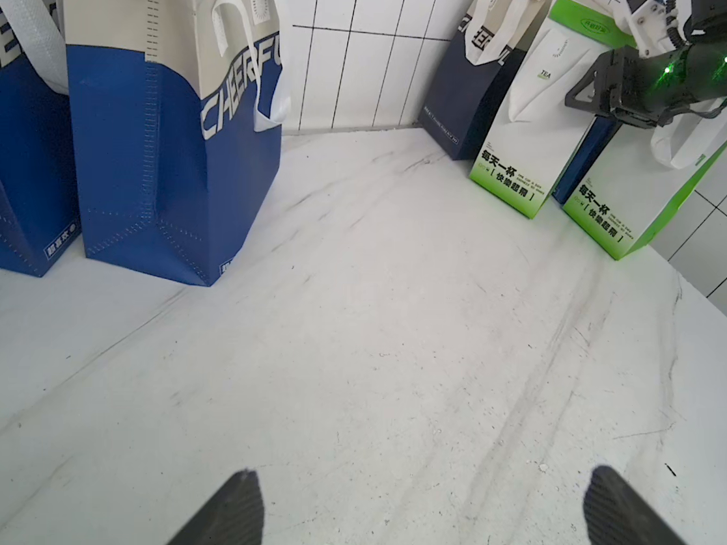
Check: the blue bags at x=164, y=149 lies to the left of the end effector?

yes

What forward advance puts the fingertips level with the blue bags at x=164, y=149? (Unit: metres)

0.271

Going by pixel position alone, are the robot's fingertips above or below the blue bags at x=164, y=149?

below

